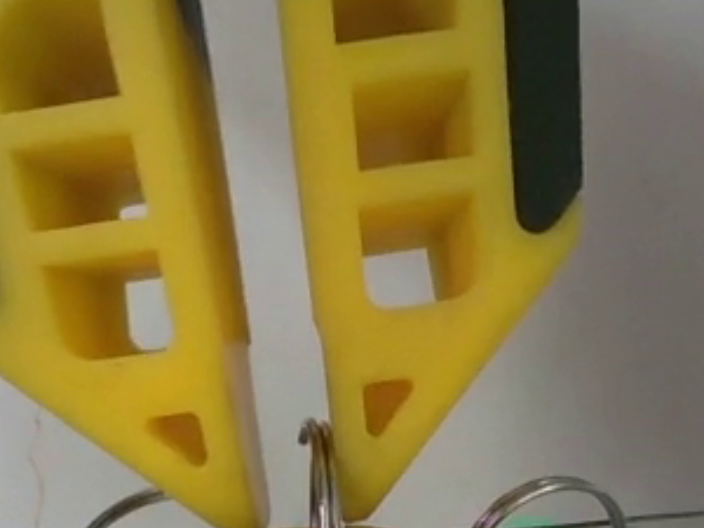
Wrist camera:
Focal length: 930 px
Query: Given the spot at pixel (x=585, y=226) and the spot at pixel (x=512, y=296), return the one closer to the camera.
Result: The spot at pixel (x=512, y=296).
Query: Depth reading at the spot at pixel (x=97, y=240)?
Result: 0.08 m.
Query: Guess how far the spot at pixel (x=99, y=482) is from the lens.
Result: 0.31 m.
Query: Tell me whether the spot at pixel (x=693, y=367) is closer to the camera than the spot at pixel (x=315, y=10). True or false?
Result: False.
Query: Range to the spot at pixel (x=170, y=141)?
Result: 0.08 m.
